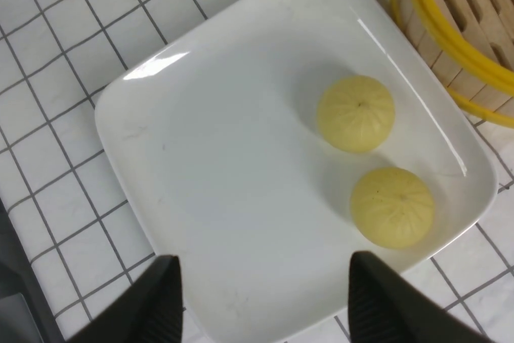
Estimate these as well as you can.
What is the position of the yellow bun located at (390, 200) expressed in the camera frame? Axes: x forward, y right, z down. Answer in inches.
Answer: (11.9, 3.8, 0.8)
